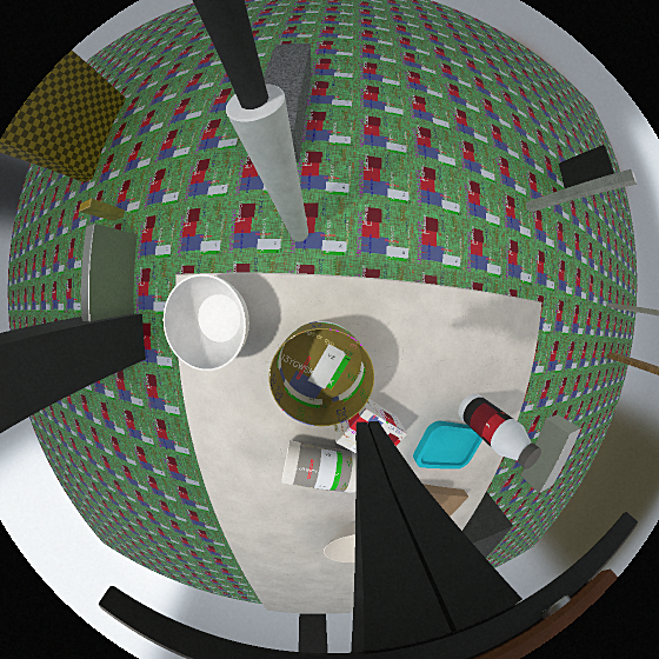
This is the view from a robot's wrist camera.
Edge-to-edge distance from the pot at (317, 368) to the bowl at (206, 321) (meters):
0.037
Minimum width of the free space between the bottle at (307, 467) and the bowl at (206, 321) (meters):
0.133
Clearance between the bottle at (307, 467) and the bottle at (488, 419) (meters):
0.138
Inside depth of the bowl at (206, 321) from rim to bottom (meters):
0.050
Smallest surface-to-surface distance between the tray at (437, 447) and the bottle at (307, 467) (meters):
0.056
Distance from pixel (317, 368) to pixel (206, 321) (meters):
0.157
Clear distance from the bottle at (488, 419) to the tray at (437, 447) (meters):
0.007
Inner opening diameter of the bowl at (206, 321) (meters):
0.103
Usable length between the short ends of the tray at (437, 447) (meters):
0.104
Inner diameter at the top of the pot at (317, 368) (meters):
0.104
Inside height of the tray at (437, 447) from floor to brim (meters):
0.008
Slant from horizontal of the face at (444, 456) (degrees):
1
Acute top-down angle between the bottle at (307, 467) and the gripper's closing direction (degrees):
13
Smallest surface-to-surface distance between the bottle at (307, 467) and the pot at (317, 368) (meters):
0.062
